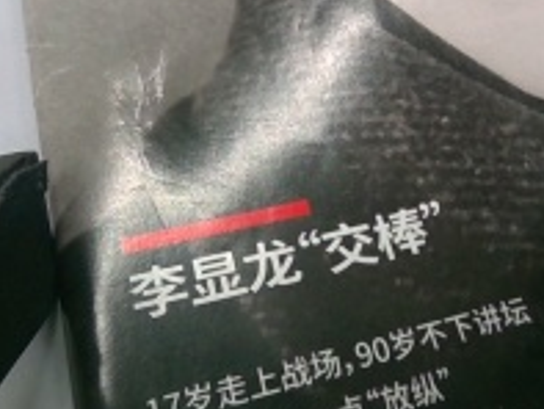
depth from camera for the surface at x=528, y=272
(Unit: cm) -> ~8.9 cm.
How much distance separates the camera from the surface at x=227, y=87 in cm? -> ~9.7 cm.
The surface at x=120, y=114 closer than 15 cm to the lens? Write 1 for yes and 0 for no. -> 1
